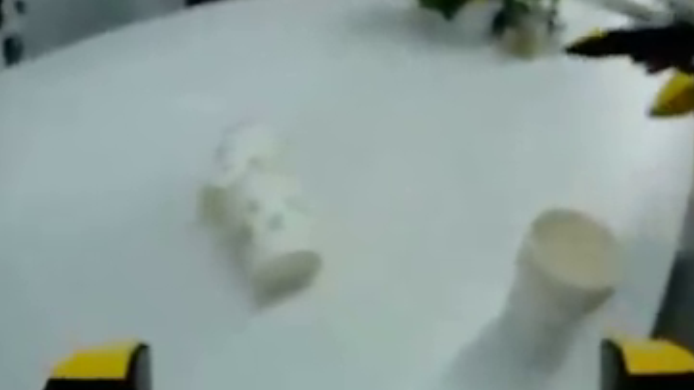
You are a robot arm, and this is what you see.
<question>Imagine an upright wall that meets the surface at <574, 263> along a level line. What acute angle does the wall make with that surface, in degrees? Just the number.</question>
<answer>88</answer>
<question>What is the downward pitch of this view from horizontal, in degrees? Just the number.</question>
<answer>40</answer>
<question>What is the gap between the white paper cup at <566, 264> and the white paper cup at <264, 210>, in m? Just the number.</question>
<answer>0.136</answer>
